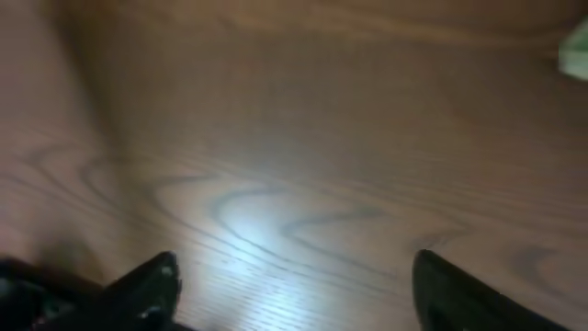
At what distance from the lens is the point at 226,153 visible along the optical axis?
0.365 m

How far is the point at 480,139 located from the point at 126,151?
42.7 cm

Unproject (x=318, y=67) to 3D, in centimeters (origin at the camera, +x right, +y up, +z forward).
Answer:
(3.0, 10.9, 33.6)

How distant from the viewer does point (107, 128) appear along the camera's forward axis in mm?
409

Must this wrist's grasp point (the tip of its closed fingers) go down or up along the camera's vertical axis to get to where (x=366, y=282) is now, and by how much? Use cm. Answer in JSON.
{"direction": "down", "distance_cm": 9.5}

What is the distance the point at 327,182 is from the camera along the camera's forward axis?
335 mm

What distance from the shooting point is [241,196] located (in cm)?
36.1

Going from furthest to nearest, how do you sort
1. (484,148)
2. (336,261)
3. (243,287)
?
(243,287) → (336,261) → (484,148)

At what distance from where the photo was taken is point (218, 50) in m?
0.365

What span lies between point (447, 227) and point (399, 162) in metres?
0.082

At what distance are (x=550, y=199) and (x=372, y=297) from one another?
19.9 centimetres

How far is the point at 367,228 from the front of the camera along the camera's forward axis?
32.4 cm

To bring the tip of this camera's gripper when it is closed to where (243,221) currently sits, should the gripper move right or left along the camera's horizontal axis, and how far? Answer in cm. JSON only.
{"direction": "left", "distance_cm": 5.8}

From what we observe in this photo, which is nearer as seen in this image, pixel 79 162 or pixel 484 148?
pixel 484 148

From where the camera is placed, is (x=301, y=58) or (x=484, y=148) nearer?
(x=484, y=148)

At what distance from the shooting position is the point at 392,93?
31.7 centimetres

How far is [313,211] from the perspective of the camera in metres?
0.339

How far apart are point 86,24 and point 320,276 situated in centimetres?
46.2

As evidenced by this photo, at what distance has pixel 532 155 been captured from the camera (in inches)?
11.24

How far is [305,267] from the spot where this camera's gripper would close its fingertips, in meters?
0.261

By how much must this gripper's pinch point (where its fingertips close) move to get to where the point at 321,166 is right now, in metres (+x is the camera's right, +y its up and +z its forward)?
(0.034, 0.032, 0.242)

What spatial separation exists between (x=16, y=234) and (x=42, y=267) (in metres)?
0.068

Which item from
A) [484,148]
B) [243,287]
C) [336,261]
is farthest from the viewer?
[243,287]

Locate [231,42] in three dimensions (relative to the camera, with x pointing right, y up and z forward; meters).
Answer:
(-0.073, 0.148, 0.361)

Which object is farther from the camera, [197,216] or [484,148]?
[197,216]

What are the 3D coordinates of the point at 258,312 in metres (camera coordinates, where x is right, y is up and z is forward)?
(-0.039, -0.178, 0.357)

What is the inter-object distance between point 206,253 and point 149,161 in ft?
0.467
